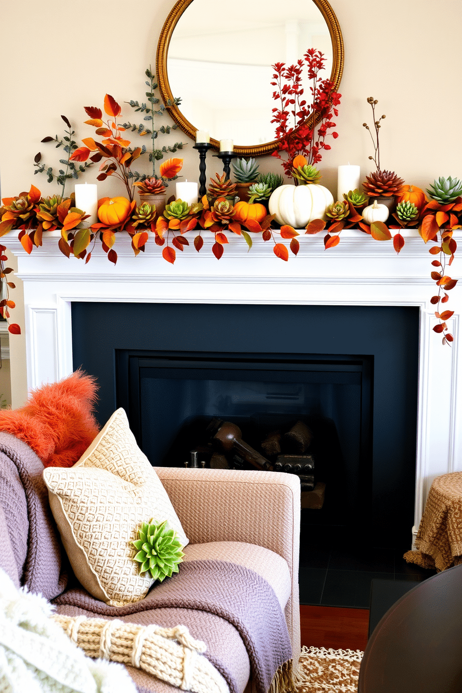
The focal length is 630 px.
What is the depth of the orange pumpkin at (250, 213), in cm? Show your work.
Opposite edges: (233, 209), (267, 214)
Real size: about 12.0 cm
Apparent size = sqrt((267 - 233)^2 + (214 - 209)^2) = 34 px
Distance from the camera = focal length * real size / apparent size = 630 * 12.0 / 34 = 222.4 cm
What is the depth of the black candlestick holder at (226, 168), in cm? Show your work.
Opposite edges: (213, 154), (226, 180)
Real size: about 10.5 cm
Apparent size = sqrt((226 - 213)^2 + (180 - 154)^2) = 29 px
Distance from the camera = focal length * real size / apparent size = 630 * 10.5 / 29 = 228.1 cm
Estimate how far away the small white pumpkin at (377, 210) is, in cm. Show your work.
Opposite edges: (362, 212), (389, 212)
Real size: about 9.3 cm
Apparent size = 389 - 362 = 27 px
Distance from the camera = focal length * real size / apparent size = 630 * 9.3 / 27 = 217.0 cm
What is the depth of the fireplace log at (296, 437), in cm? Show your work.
Opposite edges: (287, 450), (309, 428)
Real size: about 13.4 cm
Apparent size = sqrt((309 - 287)^2 + (450 - 428)^2) = 31 px
Distance from the camera = focal length * real size / apparent size = 630 * 13.4 / 31 = 272.3 cm
